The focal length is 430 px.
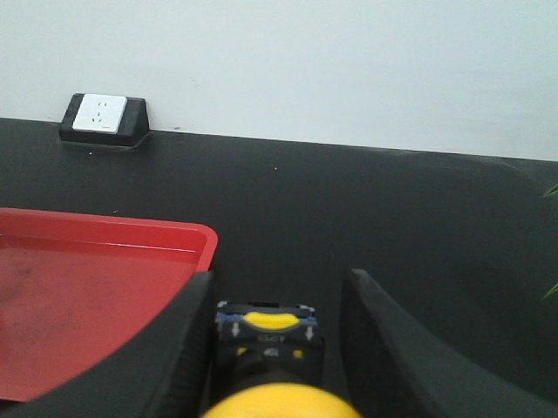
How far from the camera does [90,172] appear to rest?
29.56 inches

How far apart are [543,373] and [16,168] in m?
0.819

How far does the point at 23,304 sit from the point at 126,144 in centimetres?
42.0

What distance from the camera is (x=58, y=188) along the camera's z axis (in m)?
0.702

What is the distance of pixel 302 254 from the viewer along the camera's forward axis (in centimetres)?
58.0

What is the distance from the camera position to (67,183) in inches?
28.21

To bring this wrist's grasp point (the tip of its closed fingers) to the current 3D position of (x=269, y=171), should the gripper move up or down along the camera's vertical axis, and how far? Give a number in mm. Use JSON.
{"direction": "up", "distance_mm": 75}

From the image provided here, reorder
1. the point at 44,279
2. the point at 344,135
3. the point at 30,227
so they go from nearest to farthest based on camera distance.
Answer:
the point at 44,279 < the point at 30,227 < the point at 344,135

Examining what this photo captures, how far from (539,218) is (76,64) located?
0.886 meters

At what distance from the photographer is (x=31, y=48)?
0.856 meters

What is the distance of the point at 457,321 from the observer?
1.611ft

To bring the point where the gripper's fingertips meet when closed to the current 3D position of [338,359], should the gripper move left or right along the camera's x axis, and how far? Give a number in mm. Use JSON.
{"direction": "right", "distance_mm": 62}

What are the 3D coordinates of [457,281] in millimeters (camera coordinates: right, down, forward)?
(227, 110, 550)

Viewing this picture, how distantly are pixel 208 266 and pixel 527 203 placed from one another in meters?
0.550

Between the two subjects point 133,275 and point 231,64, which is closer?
point 133,275

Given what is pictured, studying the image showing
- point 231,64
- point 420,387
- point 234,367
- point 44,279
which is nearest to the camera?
point 420,387

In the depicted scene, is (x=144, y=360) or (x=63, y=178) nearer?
(x=144, y=360)

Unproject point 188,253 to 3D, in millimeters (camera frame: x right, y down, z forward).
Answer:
(-118, 77, 570)

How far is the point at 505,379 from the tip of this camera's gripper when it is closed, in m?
0.412

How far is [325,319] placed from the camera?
19.09 inches

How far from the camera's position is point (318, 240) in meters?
0.608

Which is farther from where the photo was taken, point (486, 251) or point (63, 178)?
point (63, 178)

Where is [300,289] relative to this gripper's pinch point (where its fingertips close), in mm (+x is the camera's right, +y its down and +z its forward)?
(27, 84, 403)

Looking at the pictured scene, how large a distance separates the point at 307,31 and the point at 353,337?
761 mm

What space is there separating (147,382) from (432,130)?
34.60 inches

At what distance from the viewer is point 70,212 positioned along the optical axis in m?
0.643

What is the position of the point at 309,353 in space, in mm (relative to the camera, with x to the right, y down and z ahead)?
(7, 38, 103)
